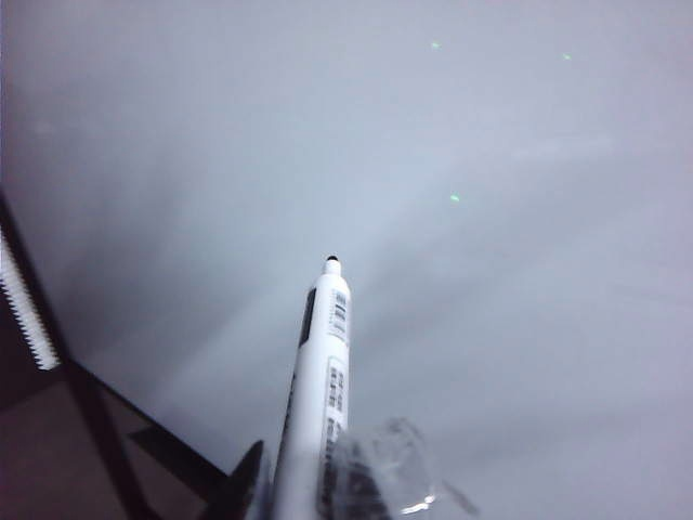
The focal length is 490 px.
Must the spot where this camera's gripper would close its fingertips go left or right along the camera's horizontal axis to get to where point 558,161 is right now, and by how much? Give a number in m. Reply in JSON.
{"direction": "right", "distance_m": 0.090}

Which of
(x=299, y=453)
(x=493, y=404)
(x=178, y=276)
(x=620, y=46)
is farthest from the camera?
(x=178, y=276)

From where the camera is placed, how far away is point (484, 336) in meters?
0.256

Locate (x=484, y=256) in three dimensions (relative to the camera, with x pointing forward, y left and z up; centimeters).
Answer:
(23.5, -6.3, 0.1)

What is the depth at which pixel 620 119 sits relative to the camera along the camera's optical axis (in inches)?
6.95

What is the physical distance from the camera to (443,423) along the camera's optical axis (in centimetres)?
30.5

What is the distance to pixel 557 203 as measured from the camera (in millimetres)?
203

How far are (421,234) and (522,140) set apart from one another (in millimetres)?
72

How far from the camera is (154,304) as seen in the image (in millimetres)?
521

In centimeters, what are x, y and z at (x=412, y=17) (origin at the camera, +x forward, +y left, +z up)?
(21.3, -2.5, 10.3)

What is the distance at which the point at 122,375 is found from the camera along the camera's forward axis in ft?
2.238

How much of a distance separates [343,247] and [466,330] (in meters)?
0.088

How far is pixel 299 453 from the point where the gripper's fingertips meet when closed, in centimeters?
1.1

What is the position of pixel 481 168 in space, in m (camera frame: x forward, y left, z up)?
(0.218, -0.057, 0.040)

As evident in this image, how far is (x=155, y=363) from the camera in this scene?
1.925ft

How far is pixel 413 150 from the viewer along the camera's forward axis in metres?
0.237

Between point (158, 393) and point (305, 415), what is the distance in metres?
0.571

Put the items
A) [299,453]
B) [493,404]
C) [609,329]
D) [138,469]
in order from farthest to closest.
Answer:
1. [138,469]
2. [493,404]
3. [609,329]
4. [299,453]

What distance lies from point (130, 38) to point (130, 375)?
0.457 m

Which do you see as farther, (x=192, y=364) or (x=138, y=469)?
(x=138, y=469)

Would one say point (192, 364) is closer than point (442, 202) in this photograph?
No

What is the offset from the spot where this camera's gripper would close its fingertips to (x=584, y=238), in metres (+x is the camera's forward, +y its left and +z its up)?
(0.106, -0.103, 0.045)

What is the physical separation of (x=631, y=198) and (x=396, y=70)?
0.113 metres

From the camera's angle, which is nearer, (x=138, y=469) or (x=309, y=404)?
(x=309, y=404)

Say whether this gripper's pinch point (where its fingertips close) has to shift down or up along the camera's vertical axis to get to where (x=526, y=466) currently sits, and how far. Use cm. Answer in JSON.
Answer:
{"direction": "down", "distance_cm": 7.8}

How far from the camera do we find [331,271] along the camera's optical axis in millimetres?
167

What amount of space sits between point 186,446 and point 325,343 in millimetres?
590
